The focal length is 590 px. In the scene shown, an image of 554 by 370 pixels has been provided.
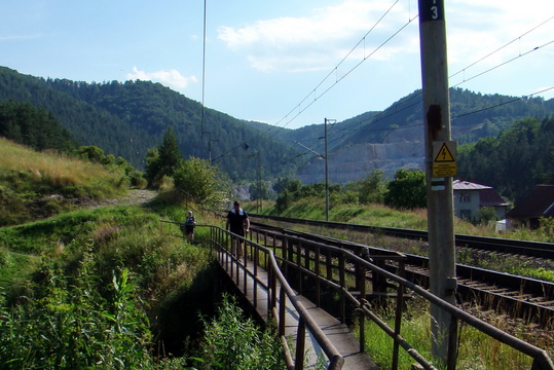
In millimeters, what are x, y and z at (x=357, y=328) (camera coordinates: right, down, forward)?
(1052, 1904, 7819)

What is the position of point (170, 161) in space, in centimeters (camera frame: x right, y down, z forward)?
(-811, -175, 4403)

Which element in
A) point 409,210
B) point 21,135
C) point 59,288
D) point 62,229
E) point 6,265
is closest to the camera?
point 59,288

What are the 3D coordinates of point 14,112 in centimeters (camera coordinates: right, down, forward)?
(-3222, -900, 6981)

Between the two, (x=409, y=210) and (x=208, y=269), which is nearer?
(x=208, y=269)

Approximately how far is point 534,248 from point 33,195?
1068 inches

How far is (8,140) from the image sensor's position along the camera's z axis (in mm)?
58695

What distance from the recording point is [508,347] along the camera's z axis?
583 cm

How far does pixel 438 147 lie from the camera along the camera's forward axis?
6.66 metres

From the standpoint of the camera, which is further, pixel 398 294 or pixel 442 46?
pixel 442 46

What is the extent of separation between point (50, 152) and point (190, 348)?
44.8 metres

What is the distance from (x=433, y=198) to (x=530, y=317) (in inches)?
123

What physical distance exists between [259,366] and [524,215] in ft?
198

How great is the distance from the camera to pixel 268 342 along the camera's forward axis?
5.82m

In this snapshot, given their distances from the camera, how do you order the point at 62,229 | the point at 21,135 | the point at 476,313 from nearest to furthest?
the point at 476,313
the point at 62,229
the point at 21,135

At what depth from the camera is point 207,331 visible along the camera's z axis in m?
6.17

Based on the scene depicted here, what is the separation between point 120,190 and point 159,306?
23.7m

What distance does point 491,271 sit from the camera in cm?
1305

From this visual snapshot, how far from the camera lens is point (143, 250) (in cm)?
2018

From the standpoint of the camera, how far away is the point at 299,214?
195 feet

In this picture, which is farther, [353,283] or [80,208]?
[80,208]

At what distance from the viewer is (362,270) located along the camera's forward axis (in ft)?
25.4

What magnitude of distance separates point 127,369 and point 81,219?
26179 millimetres
